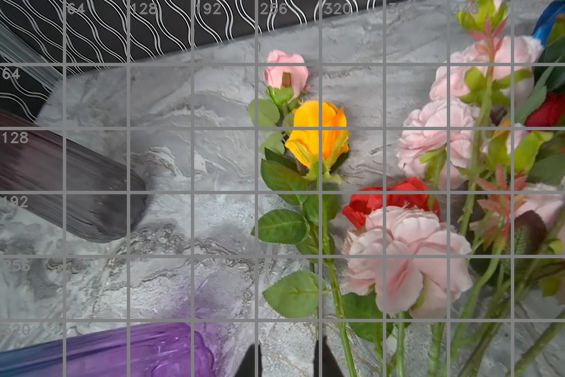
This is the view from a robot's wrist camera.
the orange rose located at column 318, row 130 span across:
2.3 inches.
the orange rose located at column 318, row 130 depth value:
9.8 inches.
